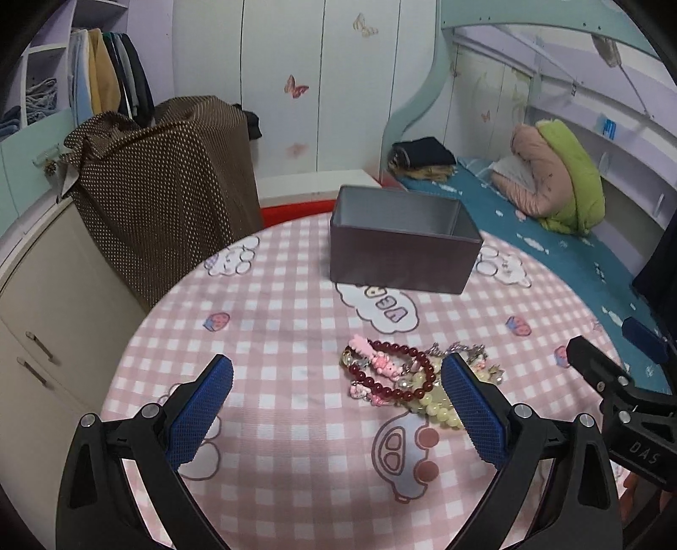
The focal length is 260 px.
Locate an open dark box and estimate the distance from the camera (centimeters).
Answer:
[401,244], 22.8 centimeters

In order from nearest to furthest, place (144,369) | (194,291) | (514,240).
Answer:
(144,369)
(194,291)
(514,240)

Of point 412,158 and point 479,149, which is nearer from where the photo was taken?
point 412,158

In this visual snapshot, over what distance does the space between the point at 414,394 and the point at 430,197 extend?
22.1cm

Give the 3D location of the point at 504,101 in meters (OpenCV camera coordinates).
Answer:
(1.144, -1.264, 1.220)

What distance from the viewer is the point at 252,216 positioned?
966 millimetres

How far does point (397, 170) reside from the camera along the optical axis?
129.4cm

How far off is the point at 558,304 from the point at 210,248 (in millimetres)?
789

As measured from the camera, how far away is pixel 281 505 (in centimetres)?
11.9

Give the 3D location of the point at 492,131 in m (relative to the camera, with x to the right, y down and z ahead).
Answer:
(1.076, -1.069, 1.383)

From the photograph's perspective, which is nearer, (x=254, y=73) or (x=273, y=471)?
(x=273, y=471)

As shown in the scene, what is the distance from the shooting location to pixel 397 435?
159mm

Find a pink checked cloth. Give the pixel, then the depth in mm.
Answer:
(275, 304), 246 mm

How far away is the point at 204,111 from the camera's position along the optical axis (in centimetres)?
58.1

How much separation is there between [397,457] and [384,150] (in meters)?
1.543

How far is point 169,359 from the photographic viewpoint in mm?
192

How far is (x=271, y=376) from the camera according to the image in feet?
0.627

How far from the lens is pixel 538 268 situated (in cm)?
30.2

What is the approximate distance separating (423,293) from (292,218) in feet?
3.361
